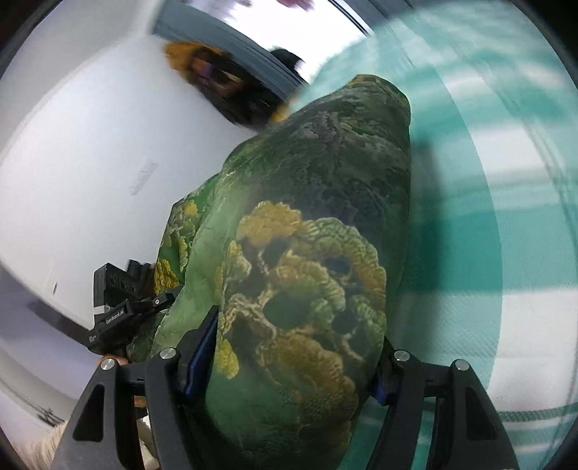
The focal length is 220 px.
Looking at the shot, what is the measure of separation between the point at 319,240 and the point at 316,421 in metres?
0.072

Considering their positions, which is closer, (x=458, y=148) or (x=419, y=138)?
(x=458, y=148)

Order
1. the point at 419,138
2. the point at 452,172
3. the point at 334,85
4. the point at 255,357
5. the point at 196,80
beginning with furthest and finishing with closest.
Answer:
the point at 196,80 → the point at 334,85 → the point at 419,138 → the point at 452,172 → the point at 255,357

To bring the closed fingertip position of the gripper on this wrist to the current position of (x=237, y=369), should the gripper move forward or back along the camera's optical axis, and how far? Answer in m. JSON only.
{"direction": "back", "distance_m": 0.052}

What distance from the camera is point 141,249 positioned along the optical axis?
140.7 cm

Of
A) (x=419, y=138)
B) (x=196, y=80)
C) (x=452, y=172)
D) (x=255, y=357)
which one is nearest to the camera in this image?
(x=255, y=357)

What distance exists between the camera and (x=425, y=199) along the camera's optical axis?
5.93 inches

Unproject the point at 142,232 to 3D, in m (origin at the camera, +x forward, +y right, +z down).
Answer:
(1.420, -1.072, -0.130)

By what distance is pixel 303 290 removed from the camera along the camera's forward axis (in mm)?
80

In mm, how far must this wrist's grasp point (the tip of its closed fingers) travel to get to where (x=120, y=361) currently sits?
214

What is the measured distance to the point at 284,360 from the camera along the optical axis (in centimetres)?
7.4

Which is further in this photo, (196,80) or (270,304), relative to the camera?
(196,80)

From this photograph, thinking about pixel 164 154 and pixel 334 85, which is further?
pixel 164 154

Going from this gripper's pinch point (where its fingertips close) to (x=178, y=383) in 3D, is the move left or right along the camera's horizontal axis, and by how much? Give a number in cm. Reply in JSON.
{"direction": "left", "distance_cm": 4.2}

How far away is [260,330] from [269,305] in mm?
10

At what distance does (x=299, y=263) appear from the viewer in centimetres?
8.4

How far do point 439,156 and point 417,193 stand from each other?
0.048 m

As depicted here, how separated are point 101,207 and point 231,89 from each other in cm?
146.1

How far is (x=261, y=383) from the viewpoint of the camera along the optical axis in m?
0.072

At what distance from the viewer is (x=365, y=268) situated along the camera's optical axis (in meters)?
0.083

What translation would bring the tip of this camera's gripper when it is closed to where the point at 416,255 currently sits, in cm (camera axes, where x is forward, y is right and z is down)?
(0.9, 9.3, -3.2)

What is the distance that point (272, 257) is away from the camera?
0.087 metres

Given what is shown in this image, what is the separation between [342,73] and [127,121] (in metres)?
1.812

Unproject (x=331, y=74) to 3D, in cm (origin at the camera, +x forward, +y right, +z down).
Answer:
(59.0, 16.7, -62.0)

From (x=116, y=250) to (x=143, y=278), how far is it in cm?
52.5

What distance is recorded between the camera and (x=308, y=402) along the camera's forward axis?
0.219 ft

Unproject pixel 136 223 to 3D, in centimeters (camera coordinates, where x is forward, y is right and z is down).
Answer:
(139.5, -111.3, -20.0)
